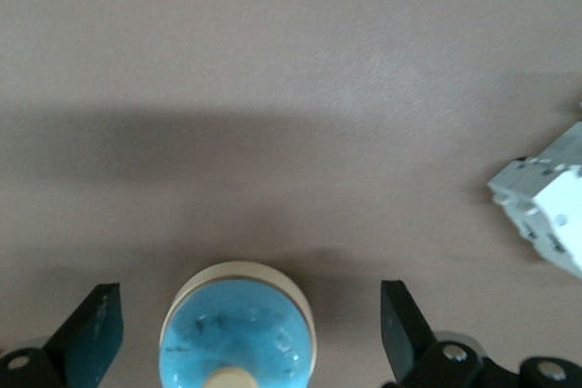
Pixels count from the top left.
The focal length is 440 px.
- Please say whether the white switch block at (581, 201) lies to the right of the robot's hand. Return a boolean.
= True
- How far up or down in the gripper frame must the TCP shift to be aligned with the white switch block at (581, 201)? Answer in centimeters. Round it.
= 4 up
